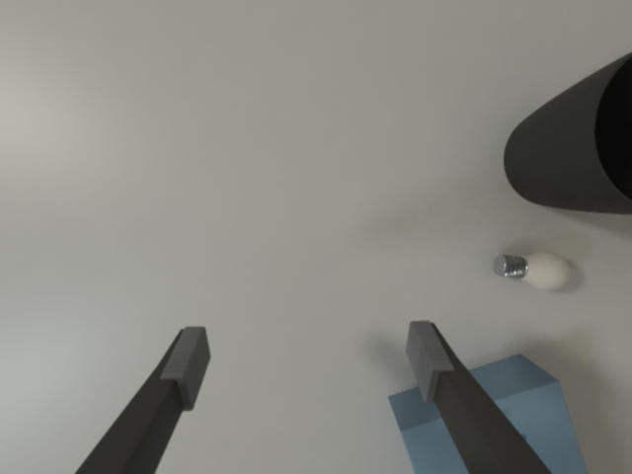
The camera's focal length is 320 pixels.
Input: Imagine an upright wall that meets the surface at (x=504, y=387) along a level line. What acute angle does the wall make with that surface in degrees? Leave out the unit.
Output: 0
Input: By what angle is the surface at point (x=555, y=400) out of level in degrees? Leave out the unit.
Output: 0
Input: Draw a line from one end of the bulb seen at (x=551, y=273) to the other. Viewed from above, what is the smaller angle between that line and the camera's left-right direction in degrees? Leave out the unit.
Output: 7
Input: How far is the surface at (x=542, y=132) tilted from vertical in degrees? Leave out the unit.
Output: 4
